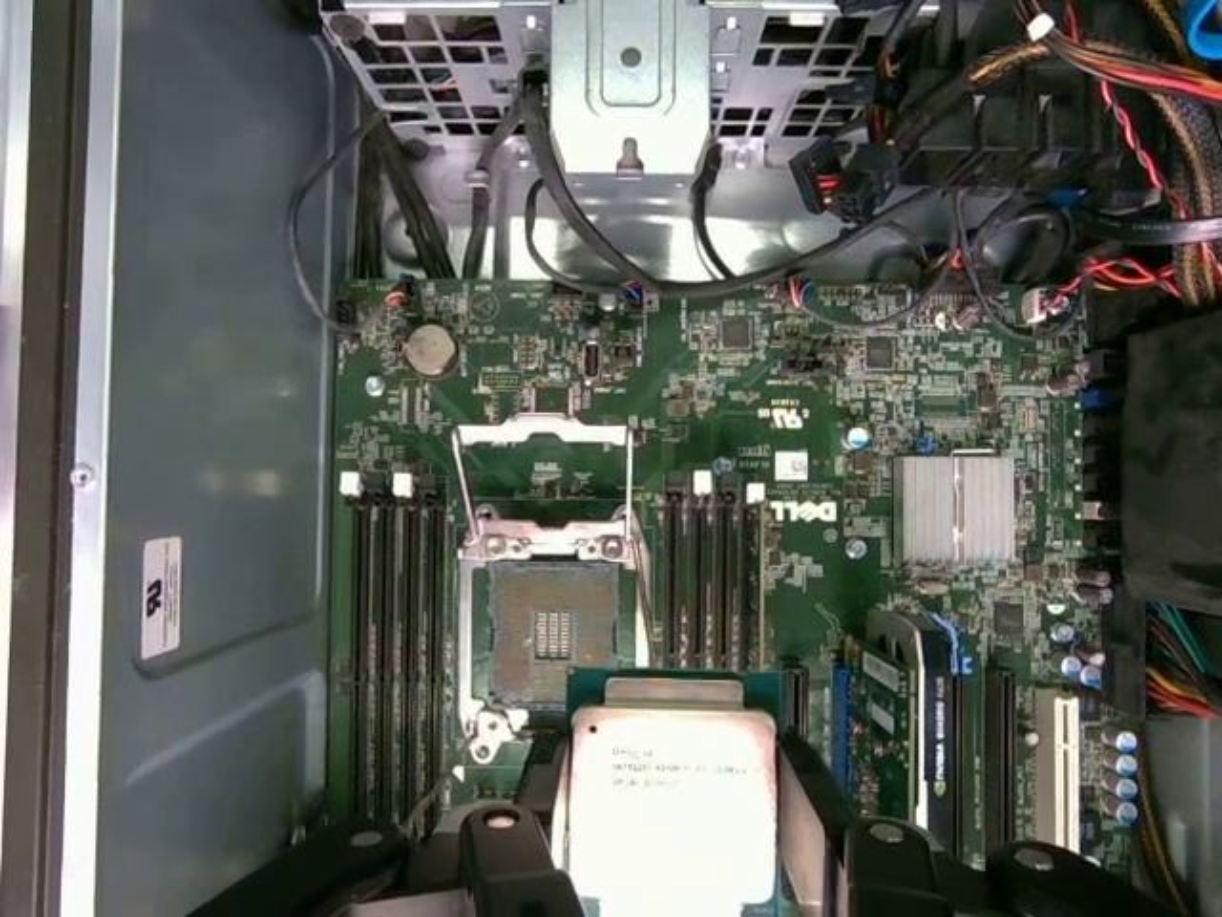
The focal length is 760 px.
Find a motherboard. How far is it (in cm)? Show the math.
Location: (631, 478)
Edge pixels: (333, 564), (1106, 580)
Apparent span = sqrt((1106 - 333)^2 + (580 - 564)^2) = 773 px
True span: about 30.4 cm
Distance from the camera = focal length * true span / apparent span = 760 * 30.4 / 773 = 29.9 cm
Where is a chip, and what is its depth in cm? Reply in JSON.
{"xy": [881, 348], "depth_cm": 30.4}
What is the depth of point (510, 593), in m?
0.300
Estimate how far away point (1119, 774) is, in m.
0.295
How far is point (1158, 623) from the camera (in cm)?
27.2
